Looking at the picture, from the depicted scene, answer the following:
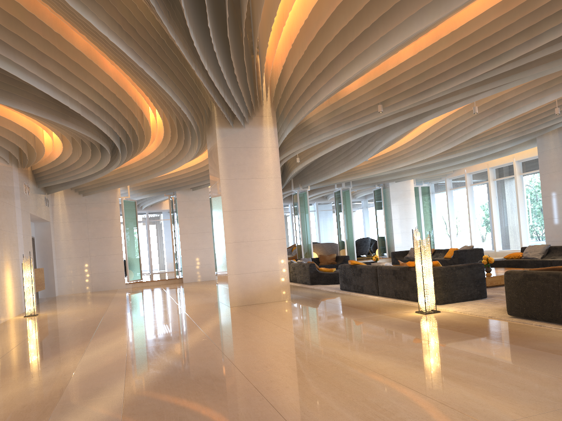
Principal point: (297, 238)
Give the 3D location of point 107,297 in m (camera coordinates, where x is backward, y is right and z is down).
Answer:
(-14.59, -5.71, 1.77)

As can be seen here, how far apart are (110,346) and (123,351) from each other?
0.48 m

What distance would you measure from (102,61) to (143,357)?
4498 mm

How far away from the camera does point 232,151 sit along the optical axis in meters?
9.61

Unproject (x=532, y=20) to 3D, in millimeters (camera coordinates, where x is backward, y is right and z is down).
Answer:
(-6218, 2992, -2795)

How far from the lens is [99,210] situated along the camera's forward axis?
18.0m

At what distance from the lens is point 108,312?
1030cm

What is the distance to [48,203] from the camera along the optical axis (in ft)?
54.7

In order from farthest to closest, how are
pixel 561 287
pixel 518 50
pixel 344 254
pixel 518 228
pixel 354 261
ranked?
pixel 344 254 > pixel 518 228 > pixel 354 261 > pixel 518 50 > pixel 561 287

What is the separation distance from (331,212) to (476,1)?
74.8 ft

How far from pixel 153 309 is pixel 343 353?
6.36 m

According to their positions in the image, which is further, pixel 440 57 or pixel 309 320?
pixel 440 57

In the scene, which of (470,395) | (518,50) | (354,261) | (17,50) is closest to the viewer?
(470,395)

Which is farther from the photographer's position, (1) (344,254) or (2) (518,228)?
(1) (344,254)

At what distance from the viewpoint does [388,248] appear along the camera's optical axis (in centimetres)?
2206

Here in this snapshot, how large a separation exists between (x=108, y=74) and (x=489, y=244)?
16.4m

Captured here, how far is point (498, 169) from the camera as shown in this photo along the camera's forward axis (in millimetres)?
18834

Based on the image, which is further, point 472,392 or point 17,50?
point 17,50

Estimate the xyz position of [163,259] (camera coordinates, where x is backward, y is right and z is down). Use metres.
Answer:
(-25.78, -7.10, 1.08)

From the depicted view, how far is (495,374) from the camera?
3.72 meters

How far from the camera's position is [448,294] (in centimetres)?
742

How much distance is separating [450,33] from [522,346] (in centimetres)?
476

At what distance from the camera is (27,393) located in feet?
14.0
